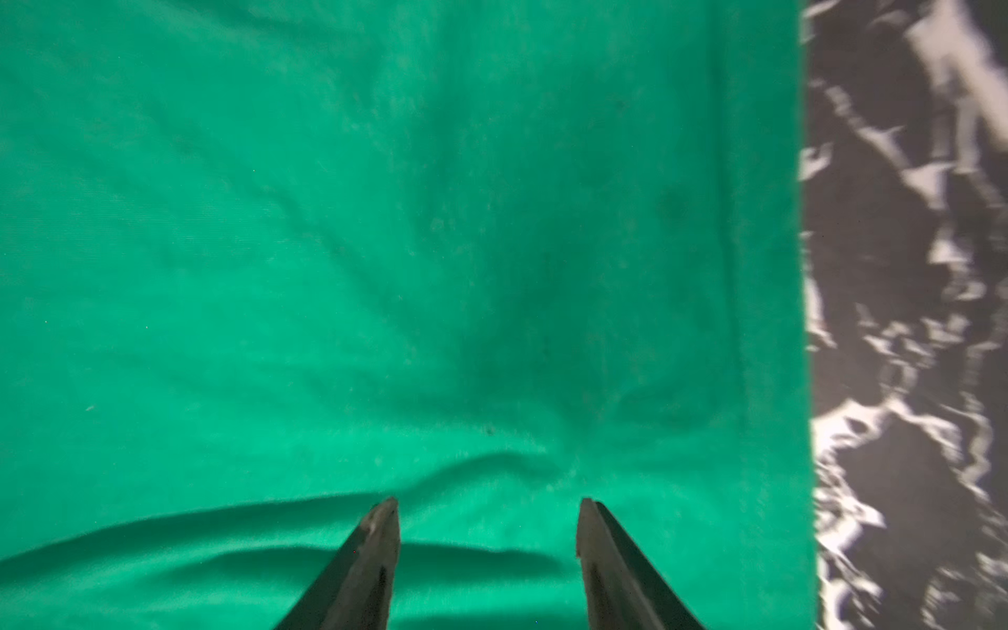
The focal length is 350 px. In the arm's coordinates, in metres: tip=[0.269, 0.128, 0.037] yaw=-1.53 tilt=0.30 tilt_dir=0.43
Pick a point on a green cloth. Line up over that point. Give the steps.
Green cloth: at (397, 248)
Spot straight below the gripper: (501, 452)
Offset right in the picture: about -0.035 m
Offset up in the picture: about 0.066 m
Picture right, in the arm's axes = (cos(yaw), sin(yaw)) = (cos(-1.53), sin(-1.53)) = (0.041, -0.999)
Picture up, in the arm's axes = (-sin(yaw), cos(yaw)) = (0.999, 0.041)
Move = offset right * picture right + offset up * picture up = -0.035 * (0.041, -0.999) + 0.066 * (0.999, 0.041) = (0.064, 0.038) m
Target = tip + move = (0.269, 0.128) + (0.064, 0.038) = (0.333, 0.166) m
Length of the move = sqrt(0.064^2 + 0.038^2) = 0.074 m
Lined up already (within 0.02 m)? 0.074 >= 0.02, so no
